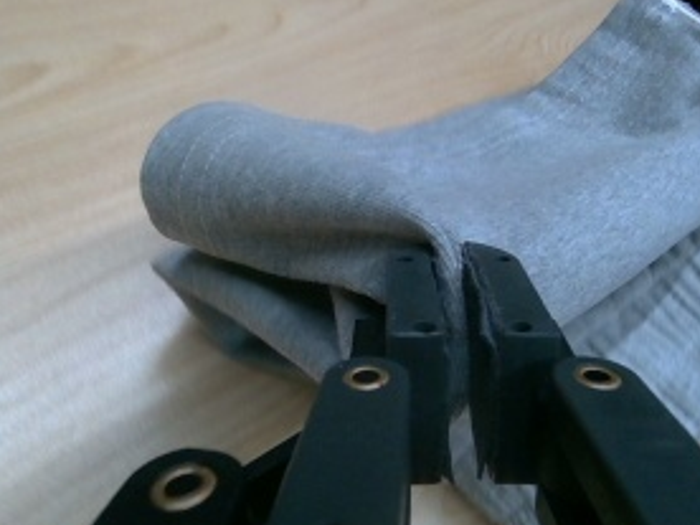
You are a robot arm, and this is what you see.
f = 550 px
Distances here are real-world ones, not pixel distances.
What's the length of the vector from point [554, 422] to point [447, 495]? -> About 12.5 centimeters, straight-line.
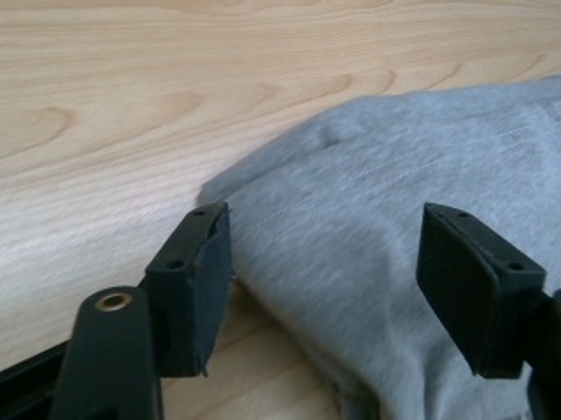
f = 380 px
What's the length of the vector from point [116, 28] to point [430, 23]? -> About 20.4 centimeters, straight-line.
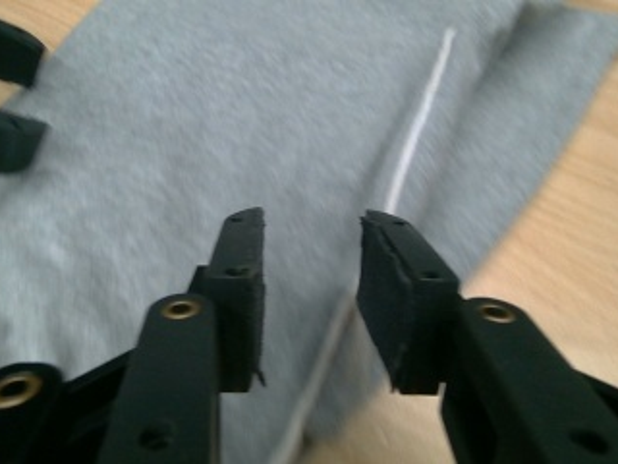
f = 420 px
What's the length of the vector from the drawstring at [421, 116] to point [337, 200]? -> About 5.5 centimeters, straight-line.
